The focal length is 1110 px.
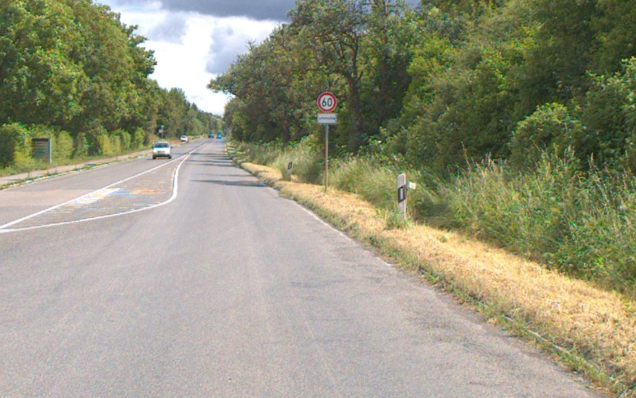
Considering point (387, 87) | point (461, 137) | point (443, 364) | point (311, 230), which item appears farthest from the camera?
point (387, 87)

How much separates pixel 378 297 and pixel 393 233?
579cm

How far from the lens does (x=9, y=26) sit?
55460 mm

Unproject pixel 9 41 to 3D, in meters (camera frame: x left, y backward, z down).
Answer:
(15.53, -55.23, -7.55)

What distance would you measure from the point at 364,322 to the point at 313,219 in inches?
532

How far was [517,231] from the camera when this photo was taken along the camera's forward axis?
1725 cm

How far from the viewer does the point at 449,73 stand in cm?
3381

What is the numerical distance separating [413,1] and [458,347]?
121ft

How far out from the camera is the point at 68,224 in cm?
2086

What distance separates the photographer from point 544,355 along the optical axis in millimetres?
8676

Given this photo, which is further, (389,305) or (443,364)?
(389,305)

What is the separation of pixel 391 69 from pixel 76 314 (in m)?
36.1

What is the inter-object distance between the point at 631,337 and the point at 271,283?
5.05m

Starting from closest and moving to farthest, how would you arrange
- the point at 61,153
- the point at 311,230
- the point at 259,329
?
the point at 259,329, the point at 311,230, the point at 61,153

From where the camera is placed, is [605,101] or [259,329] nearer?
[259,329]

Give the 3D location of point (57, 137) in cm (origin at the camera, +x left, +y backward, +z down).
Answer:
(1800, -7633, -402)

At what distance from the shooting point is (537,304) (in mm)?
10041

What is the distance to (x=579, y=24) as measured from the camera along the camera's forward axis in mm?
22561

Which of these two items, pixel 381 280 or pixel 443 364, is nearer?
pixel 443 364

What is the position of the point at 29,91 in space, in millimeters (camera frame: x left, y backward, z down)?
(14893, -56779, -5283)

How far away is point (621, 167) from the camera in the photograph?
1689 cm

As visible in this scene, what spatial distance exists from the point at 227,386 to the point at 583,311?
3.88 m

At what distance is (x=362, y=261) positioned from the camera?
15355mm
